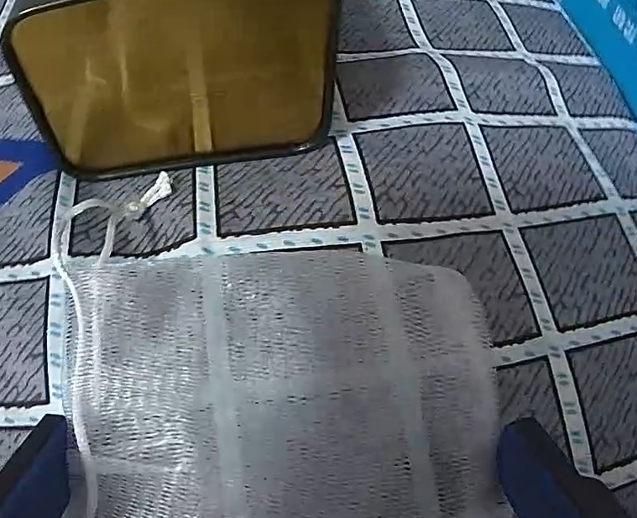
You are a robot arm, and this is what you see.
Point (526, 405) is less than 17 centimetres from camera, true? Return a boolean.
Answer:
True
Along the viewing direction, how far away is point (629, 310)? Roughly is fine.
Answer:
Approx. 13 centimetres.
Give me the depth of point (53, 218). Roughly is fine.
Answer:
Approx. 13 centimetres.
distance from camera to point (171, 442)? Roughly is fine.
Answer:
Approx. 11 centimetres.
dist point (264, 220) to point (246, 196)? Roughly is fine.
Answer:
Approx. 1 centimetre.
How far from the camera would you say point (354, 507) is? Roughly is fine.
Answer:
Approx. 10 centimetres.
